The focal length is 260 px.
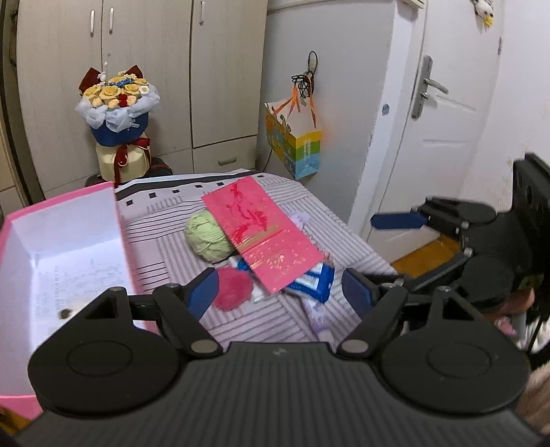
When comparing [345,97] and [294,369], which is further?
[345,97]

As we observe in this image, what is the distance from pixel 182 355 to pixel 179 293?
4.6 cm

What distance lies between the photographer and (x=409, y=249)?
1.329 m

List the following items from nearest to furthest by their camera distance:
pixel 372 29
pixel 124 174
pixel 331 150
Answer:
pixel 372 29, pixel 124 174, pixel 331 150

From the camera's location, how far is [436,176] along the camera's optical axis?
101.3 cm

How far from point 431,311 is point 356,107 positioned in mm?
757

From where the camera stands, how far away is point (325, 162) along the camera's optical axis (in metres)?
0.900

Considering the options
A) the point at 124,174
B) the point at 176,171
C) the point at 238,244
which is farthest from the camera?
the point at 176,171

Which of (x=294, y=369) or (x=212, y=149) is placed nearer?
(x=294, y=369)

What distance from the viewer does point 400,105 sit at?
2.202 feet

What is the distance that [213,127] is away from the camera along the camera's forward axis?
1.081m

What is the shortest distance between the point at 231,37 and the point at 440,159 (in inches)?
41.00

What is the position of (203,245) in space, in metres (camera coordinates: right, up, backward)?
(-0.102, -0.046, -0.343)

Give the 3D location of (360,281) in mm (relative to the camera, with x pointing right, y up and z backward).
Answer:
(41, -34, -118)

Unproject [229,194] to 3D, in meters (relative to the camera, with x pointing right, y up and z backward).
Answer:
(-0.071, 0.027, -0.376)

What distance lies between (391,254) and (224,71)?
1187mm

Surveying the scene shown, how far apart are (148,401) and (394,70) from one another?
2.588 feet

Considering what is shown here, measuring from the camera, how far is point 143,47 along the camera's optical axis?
2.300 feet

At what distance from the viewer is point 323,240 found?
452 millimetres

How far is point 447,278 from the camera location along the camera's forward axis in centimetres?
14.6

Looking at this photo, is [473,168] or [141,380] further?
[473,168]

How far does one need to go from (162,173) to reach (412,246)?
1333mm

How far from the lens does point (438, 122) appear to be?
806 mm
